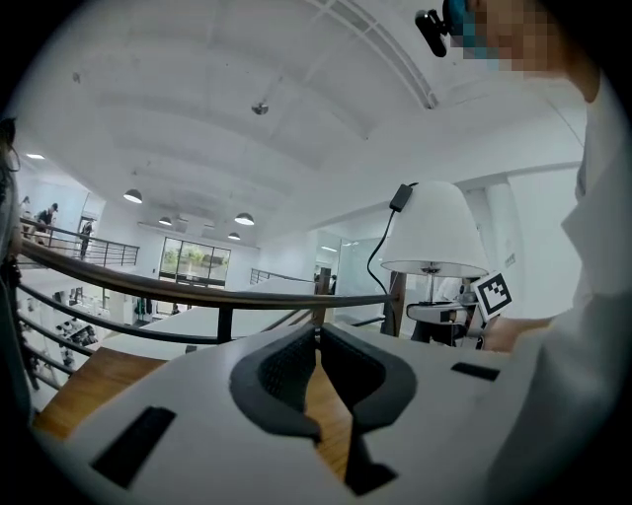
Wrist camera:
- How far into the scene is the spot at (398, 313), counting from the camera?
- ~146 cm.
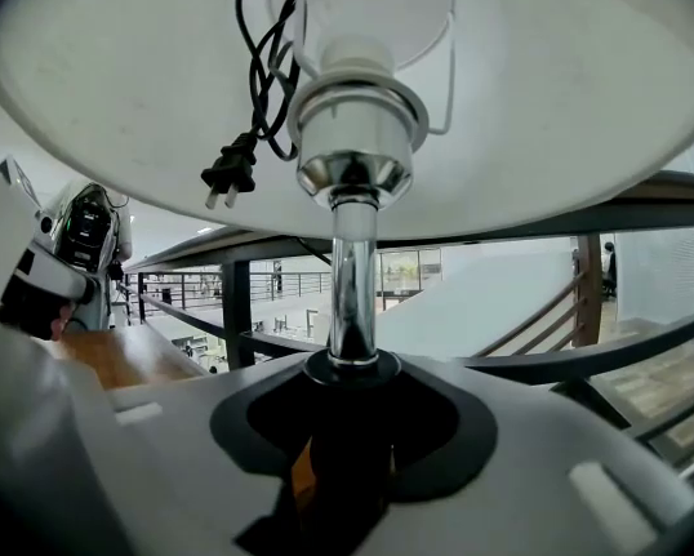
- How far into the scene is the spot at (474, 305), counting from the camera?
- ~139 cm.
